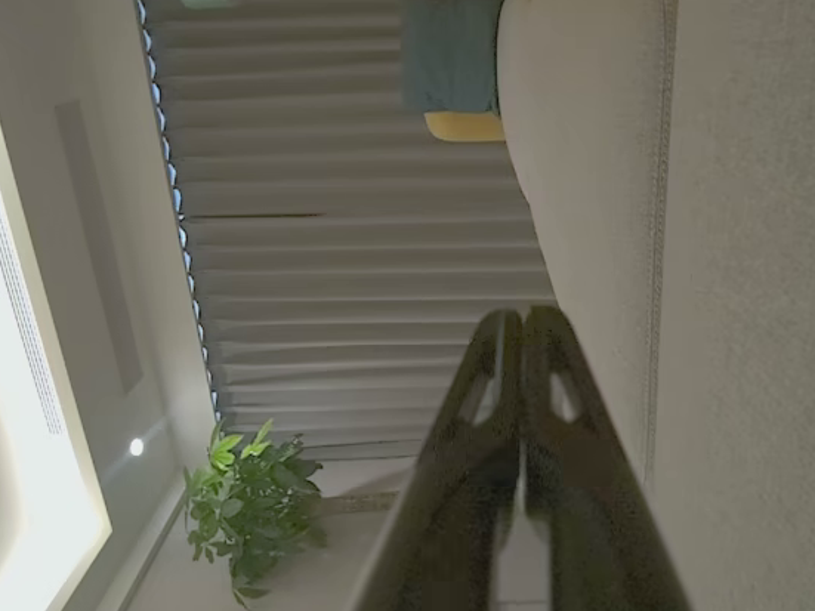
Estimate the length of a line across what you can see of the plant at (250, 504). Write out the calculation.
Real span ≈ 71.8 cm
Endpoints: (194, 551), (306, 459)
Apparent span = √((306 − 194)² + (551 − 459)²) = 145 px
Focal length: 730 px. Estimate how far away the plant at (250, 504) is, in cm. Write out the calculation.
Depth = focal length × real span / apparent span = 730 × 71.8 / 145 = 361.5 cm
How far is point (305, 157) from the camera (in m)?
3.83
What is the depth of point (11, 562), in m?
3.04
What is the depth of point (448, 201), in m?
3.95
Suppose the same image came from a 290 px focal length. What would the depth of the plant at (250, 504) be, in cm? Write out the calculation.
Depth = focal length × real span / apparent span = 290 × 71.8 / 145 = 143.6 cm
